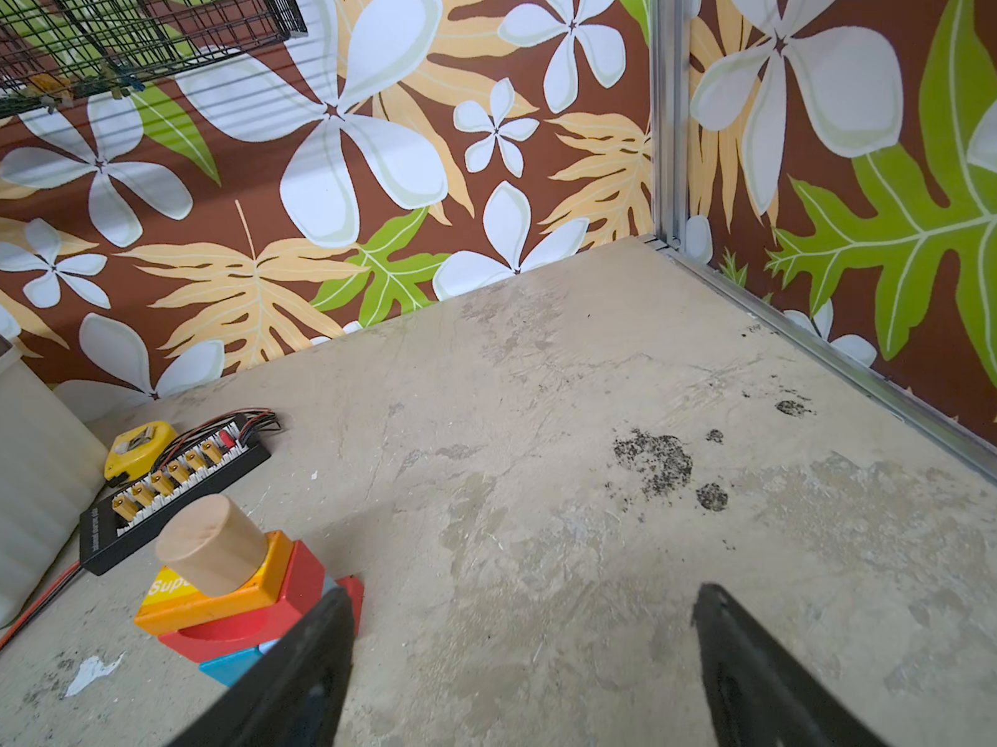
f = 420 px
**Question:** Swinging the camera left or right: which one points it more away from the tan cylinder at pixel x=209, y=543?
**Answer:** right

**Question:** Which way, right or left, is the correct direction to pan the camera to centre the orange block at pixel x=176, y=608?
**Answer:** left

